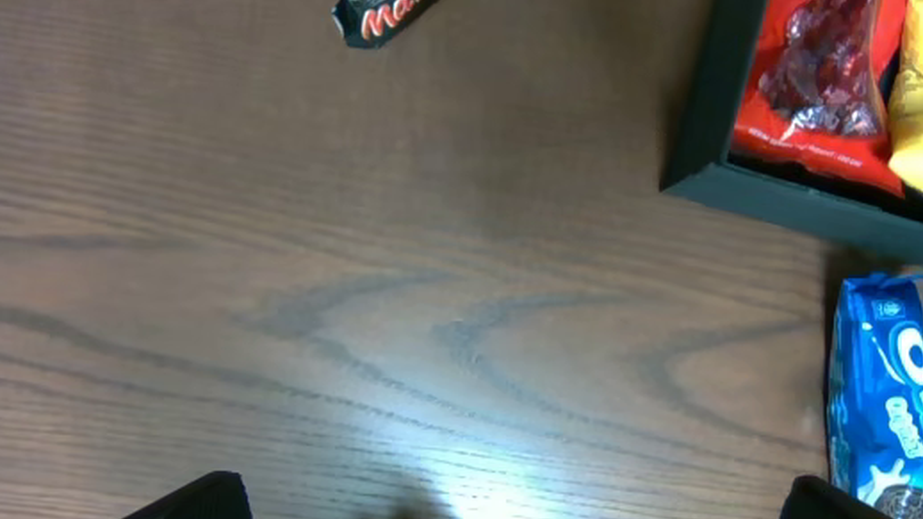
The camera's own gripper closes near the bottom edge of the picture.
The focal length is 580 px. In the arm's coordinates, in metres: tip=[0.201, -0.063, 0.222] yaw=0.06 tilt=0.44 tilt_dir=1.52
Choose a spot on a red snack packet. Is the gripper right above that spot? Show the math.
Red snack packet: at (813, 111)
Going straight down, the gripper lands at: (487, 352)
Gap right in the image: about 0.161 m
Gap up in the image: about 0.126 m
Image right, in the arm's axes = (cos(yaw), sin(yaw)) = (cos(0.06), sin(0.06)) = (0.998, 0.060)
Image up, in the arm's axes = (-sin(yaw), cos(yaw)) = (-0.060, 0.998)
Move = gap right * image right + gap up * image up = 0.161 * (0.998, 0.060) + 0.126 * (-0.060, 0.998) = (0.153, 0.135) m
New position = tip + move = (0.201, -0.063) + (0.153, 0.135) = (0.354, 0.072) m
Length of the move = sqrt(0.153^2 + 0.135^2) = 0.204 m
Lined up (within 0.02 m)? 0.204 >= 0.02, so no
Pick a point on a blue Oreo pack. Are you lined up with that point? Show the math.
Blue Oreo pack: at (881, 405)
Going straight down, the gripper lands at: (487, 352)
Gap right in the image: about 0.204 m
Gap up in the image: about -0.023 m
Image right, in the arm's axes = (cos(yaw), sin(yaw)) = (cos(0.06), sin(0.06)) = (0.998, 0.060)
Image up, in the arm's axes = (-sin(yaw), cos(yaw)) = (-0.060, 0.998)
Move = gap right * image right + gap up * image up = 0.204 * (0.998, 0.060) + (-0.023) * (-0.060, 0.998) = (0.205, -0.011) m
New position = tip + move = (0.201, -0.063) + (0.205, -0.011) = (0.406, -0.074) m
Length of the move = sqrt(0.205^2 + (-0.011)^2) = 0.205 m
Lined up (within 0.02 m)? 0.205 >= 0.02, so no
